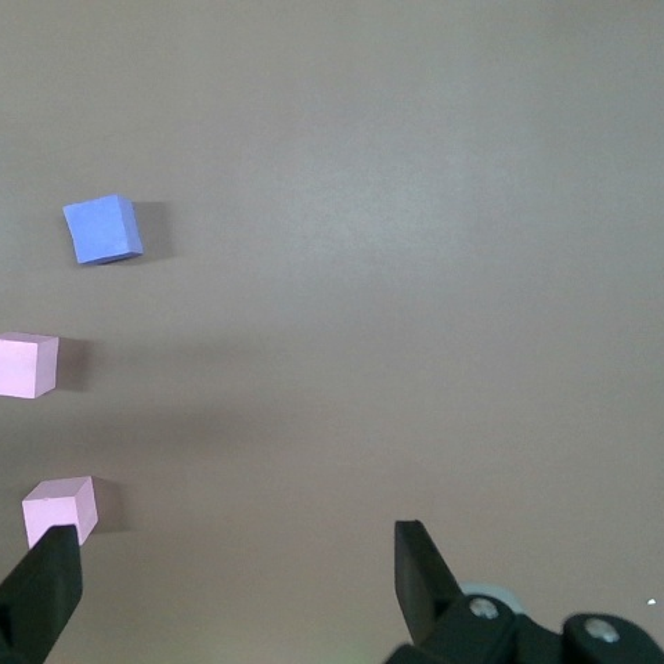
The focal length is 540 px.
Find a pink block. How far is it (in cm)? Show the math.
Pixel: (60, 509)
Endpoints: (24, 516), (96, 508)
Span in the image = sqrt((96 - 24)^2 + (516 - 508)^2) = 72 px
Real span ≈ 8.1 cm
Distance from the camera = focal length * real span / span in the image = 540 * 8.1 / 72 = 60.8 cm
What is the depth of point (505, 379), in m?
0.634
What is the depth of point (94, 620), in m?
0.681
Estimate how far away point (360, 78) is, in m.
0.593
